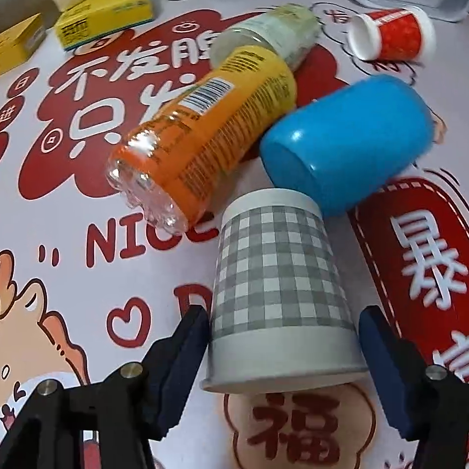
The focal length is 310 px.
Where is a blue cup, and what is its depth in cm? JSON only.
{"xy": [346, 147], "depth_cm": 15.5}
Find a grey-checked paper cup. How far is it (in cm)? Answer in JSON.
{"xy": [277, 291], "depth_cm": 10.8}
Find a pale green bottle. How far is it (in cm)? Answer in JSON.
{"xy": [277, 33], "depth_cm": 19.3}
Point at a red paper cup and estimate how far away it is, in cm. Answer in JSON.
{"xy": [393, 35], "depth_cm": 24.3}
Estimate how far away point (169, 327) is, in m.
0.159
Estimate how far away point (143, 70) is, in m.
0.257
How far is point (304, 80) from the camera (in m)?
0.258
